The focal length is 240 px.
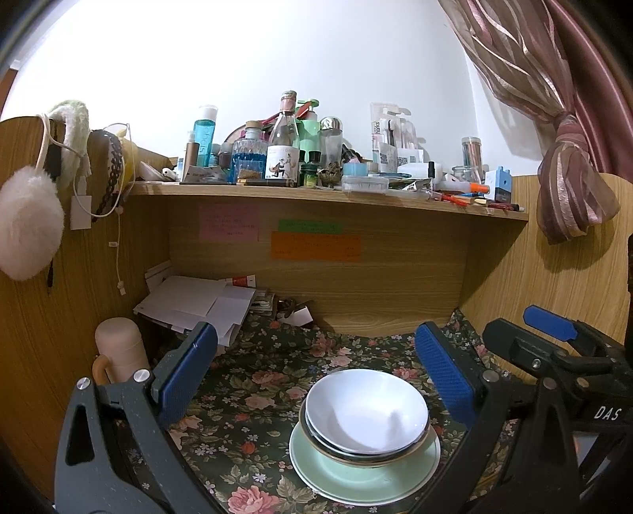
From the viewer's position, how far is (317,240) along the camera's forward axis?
55.5 centimetres

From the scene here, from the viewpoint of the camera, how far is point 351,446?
0.685 ft

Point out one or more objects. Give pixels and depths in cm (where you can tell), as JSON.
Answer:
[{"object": "dark-rimmed bowl", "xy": [362, 454], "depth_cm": 16.8}, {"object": "pale green plate", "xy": [356, 477]}, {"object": "floral tablecloth", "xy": [253, 395], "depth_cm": 35.7}]

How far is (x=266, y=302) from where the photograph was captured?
0.47 meters

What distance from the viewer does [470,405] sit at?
0.06 metres

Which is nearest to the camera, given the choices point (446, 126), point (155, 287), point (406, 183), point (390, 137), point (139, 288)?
point (406, 183)

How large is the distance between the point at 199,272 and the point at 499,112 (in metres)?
0.90

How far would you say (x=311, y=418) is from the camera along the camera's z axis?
22.0cm

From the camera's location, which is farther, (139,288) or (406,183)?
(139,288)

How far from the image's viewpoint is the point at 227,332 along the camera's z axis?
35.3cm

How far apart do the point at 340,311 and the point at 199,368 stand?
53.0 cm

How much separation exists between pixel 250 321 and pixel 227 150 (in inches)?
14.12

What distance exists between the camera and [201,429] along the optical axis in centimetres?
25.1

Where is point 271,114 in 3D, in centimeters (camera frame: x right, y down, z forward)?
(-10.9, -34.0, 50.9)

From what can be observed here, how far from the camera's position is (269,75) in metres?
0.49

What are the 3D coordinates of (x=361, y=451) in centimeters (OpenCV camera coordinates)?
(4.2, 18.5, 16.9)

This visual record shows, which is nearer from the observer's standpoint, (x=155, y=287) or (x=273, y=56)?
(x=155, y=287)

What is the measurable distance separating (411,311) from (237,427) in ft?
1.67
